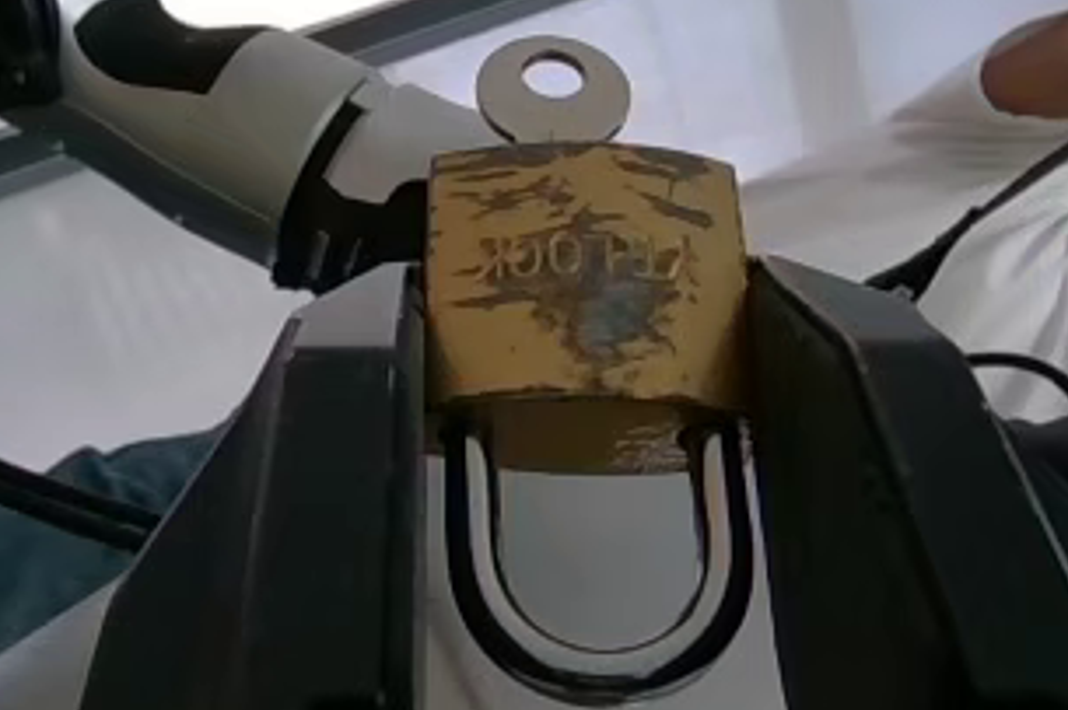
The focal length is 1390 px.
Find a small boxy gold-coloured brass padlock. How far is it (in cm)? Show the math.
Position in the image: (586, 253)
Edge pixels: (428, 255), (744, 255)
Apparent size = 744 − 428 = 316 px
Physical size ≈ 2.4 cm
Distance from the camera = focal length × physical size ÷ apparent size = 1390 × 2.4 ÷ 316 = 10.6 cm
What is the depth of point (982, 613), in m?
0.07
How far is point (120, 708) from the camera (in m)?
0.07
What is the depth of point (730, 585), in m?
0.10
